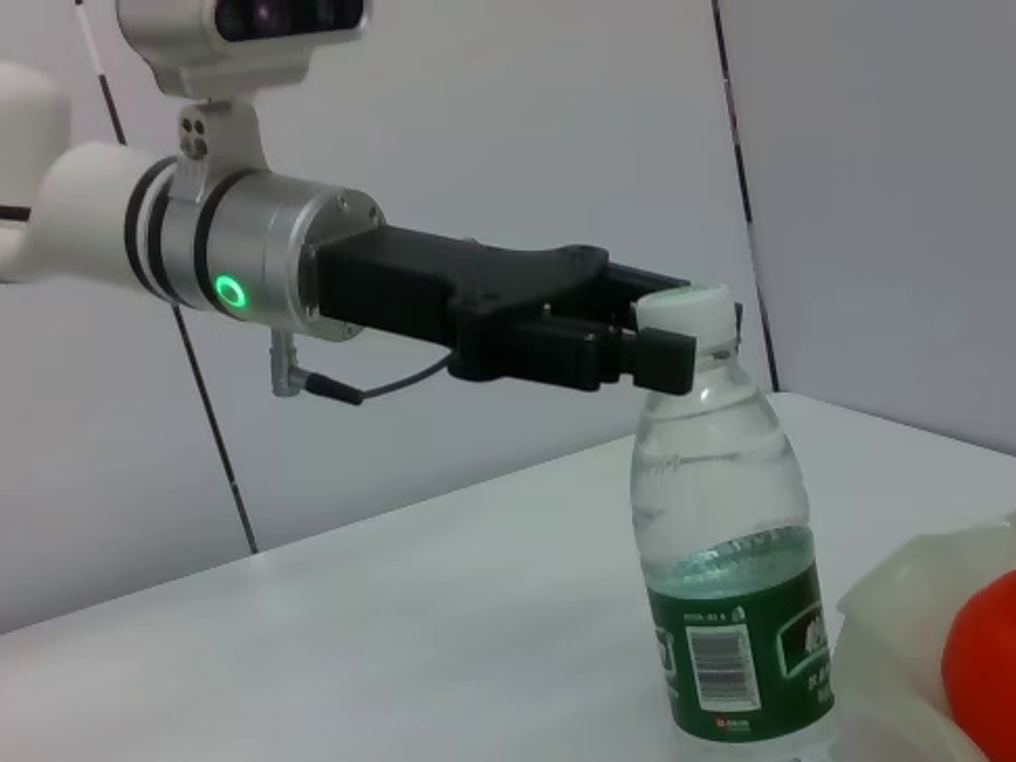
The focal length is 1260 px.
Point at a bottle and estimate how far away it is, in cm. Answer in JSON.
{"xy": [718, 481], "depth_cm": 42.5}
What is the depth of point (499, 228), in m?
0.87
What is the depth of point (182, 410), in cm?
83.8
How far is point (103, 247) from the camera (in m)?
0.47
